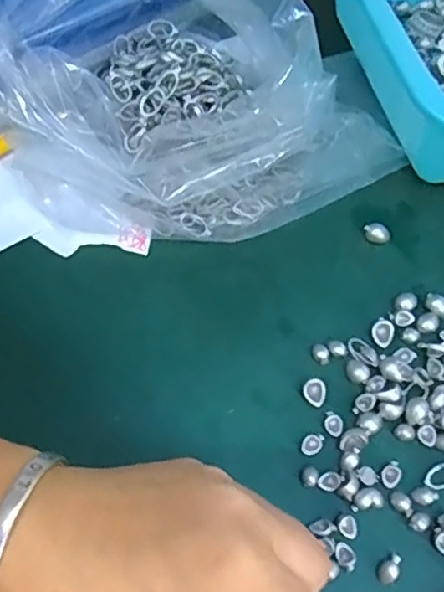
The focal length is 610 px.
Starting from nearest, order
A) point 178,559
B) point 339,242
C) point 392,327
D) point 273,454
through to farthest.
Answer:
point 178,559 < point 273,454 < point 392,327 < point 339,242

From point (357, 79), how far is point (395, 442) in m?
0.212

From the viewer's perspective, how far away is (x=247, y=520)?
187 millimetres

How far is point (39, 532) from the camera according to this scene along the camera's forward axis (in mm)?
180

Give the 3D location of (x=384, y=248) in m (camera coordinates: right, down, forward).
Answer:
(0.084, -0.024, 0.321)

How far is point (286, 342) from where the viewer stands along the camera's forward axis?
0.963 feet

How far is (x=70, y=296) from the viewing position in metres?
0.299

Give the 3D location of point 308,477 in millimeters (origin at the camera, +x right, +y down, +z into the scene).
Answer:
(37, 78, 258)

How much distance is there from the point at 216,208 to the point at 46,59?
0.347ft

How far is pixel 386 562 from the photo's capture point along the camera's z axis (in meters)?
0.245

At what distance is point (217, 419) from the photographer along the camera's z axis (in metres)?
0.272

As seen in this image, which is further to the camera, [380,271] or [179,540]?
[380,271]

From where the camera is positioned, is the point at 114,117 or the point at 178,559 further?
the point at 114,117

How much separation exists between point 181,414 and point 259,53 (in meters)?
0.185

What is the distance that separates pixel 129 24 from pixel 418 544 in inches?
11.85

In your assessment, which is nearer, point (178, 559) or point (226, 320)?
point (178, 559)

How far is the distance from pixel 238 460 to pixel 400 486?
0.232ft

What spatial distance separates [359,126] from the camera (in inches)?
13.30

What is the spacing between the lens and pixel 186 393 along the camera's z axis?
10.96 inches

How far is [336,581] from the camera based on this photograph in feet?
0.795

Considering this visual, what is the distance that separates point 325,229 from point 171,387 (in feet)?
0.387

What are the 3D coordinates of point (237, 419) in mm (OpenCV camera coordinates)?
(7, 56, 273)

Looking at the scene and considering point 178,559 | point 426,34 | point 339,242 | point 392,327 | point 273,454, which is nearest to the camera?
point 178,559
